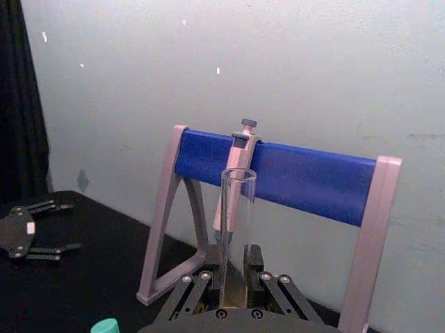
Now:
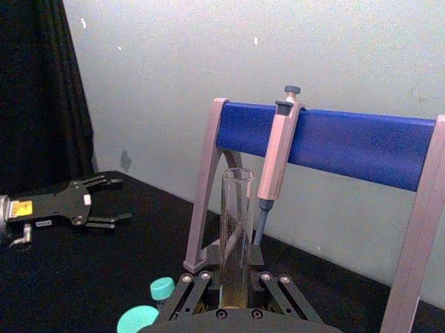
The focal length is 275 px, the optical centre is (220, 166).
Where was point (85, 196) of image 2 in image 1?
[29, 224]
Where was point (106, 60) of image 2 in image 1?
[66, 76]
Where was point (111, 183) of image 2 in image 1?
[61, 209]
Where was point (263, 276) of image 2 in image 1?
on the gripper
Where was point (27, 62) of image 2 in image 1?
out of view
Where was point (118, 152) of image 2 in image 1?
[75, 171]
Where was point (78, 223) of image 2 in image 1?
[18, 254]
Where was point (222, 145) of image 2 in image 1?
[180, 172]
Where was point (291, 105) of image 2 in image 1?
[247, 138]
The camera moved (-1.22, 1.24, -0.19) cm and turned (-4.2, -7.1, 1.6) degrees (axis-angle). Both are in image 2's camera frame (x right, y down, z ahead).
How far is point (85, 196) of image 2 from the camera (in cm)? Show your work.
Same point in image 1: (29, 224)
Lens distortion: small
With the camera's turn undone = (29, 224) rotated by (4.2, 7.1, -1.6) degrees = (79, 204)
Disparity in y = 204 − 196 = 8 px, too small to triangulate
Estimated depth ≈ 39.7 cm
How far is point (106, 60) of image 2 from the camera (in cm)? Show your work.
Same point in image 1: (66, 76)
Lens distortion: small
With the camera's turn undone = (66, 76) rotated by (4.2, 7.1, -1.6) degrees = (102, 63)
Disparity in x = 102 − 106 = -4 px, too small to triangulate
Estimated depth ≈ 79.2 cm
